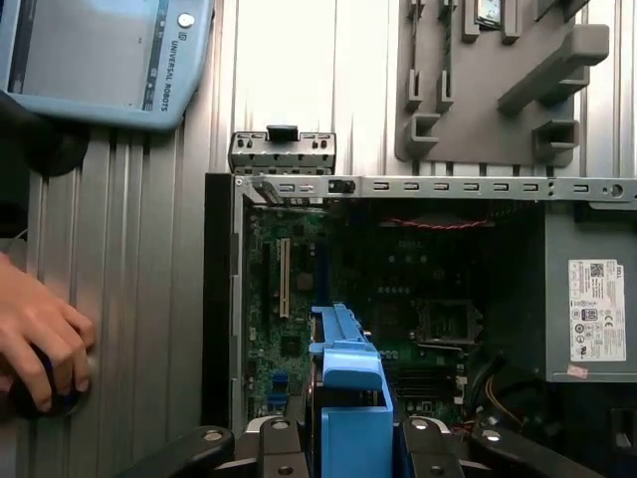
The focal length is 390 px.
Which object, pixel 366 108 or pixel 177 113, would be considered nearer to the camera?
pixel 177 113

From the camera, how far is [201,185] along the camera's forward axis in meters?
0.460

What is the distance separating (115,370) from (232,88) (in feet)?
1.176

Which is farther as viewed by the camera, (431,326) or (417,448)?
(431,326)

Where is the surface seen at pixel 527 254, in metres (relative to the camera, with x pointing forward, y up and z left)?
(0.326, -0.009, -0.174)

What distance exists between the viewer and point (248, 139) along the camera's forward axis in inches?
13.15

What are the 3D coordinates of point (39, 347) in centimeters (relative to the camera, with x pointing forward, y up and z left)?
(40.0, -10.6, 28.7)

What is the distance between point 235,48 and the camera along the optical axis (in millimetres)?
465

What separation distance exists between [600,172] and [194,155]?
0.479m

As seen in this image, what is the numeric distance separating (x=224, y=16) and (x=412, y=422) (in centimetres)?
50.0

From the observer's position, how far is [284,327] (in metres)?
0.437

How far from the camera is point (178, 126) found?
1.449 feet

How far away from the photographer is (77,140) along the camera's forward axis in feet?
1.490

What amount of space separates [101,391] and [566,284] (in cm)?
49.1

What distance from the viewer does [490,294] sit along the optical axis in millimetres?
398

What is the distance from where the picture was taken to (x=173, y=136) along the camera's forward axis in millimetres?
461
